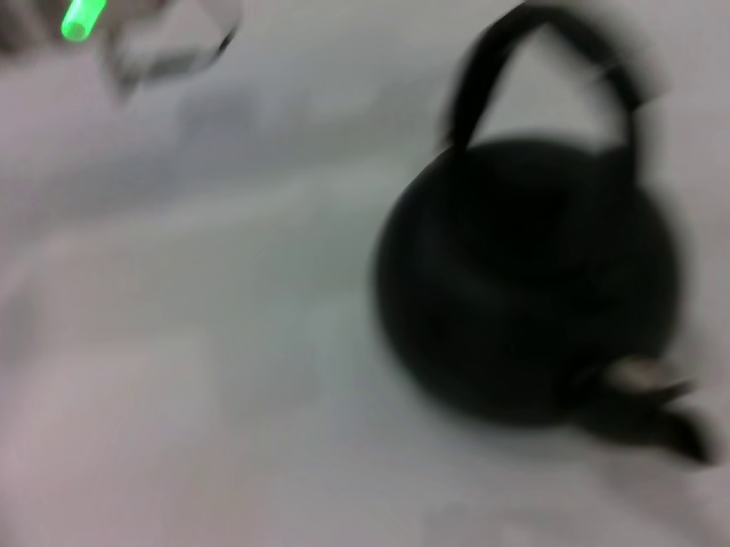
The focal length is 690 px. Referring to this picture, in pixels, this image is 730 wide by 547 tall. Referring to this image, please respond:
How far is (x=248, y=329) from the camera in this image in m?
0.345

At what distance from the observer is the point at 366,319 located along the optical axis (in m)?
0.341

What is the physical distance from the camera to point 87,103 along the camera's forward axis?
0.492 meters

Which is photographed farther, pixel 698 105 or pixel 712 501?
pixel 698 105

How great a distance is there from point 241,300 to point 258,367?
44 mm

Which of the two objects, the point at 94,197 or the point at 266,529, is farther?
the point at 94,197

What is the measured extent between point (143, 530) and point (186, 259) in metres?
0.149

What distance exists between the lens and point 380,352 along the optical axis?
1.077ft

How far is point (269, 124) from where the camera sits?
0.457 meters

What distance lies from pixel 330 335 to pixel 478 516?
0.363ft

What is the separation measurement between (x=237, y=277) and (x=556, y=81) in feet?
0.823

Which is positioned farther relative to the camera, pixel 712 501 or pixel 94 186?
pixel 94 186

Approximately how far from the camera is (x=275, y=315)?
0.349 meters

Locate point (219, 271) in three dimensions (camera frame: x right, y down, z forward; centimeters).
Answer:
(-8.2, -0.2, 37.2)

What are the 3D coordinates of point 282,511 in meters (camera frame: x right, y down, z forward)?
(-0.037, 0.097, 0.285)

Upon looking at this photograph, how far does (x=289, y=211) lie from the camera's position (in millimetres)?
398

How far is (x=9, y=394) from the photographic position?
0.333 meters
